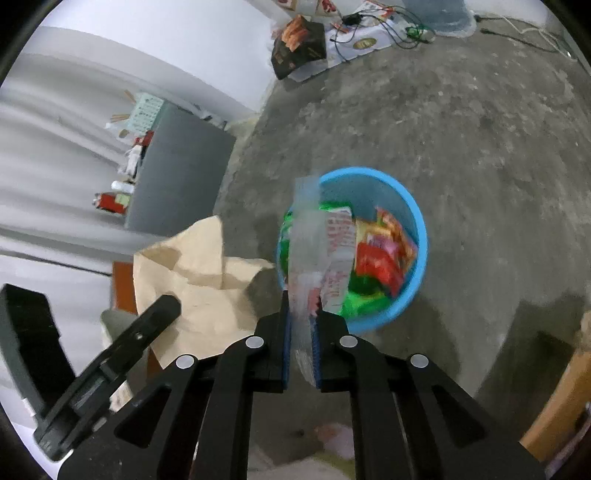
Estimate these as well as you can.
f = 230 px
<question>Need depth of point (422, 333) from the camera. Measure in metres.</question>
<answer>0.414 metres.</answer>
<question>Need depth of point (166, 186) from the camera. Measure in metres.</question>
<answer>0.805 metres.</answer>
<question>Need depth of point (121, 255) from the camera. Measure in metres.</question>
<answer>0.885 metres.</answer>
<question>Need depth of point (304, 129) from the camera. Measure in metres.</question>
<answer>0.733 metres.</answer>
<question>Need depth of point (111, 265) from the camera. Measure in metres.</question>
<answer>0.811 metres.</answer>
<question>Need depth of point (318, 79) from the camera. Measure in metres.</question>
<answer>0.745 metres.</answer>
